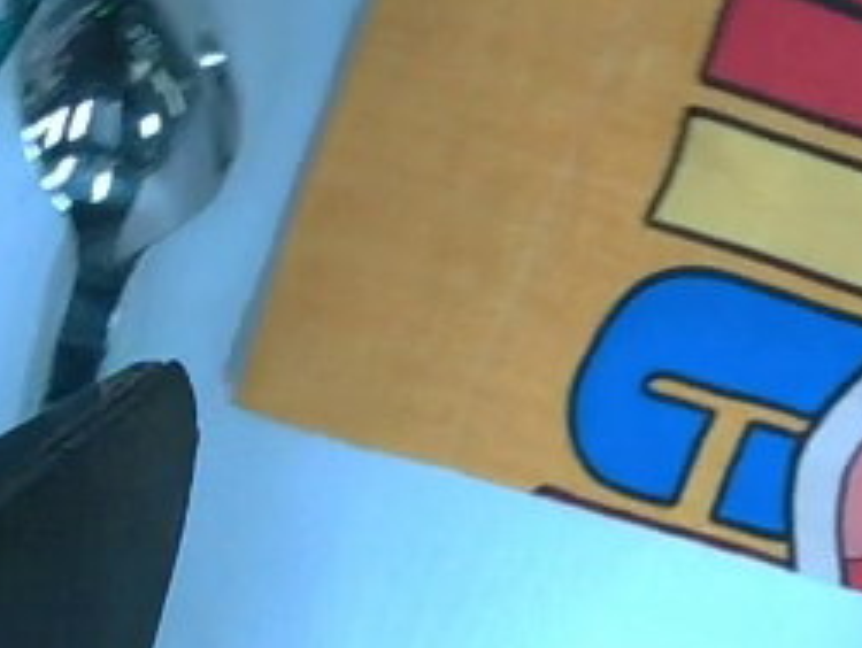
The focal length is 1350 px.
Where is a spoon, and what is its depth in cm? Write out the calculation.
Location: (129, 112)
Edges: (47, 190), (222, 176)
Size in pixels = sqrt((222 - 47)^2 + (190 - 176)^2) = 176 px
Physical size: about 3.5 cm
Depth = focal length * physical size / size in pixels = 1350 * 3.5 / 176 = 26.8 cm
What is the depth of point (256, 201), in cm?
27.6
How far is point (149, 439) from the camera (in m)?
0.134
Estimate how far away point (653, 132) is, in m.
0.274
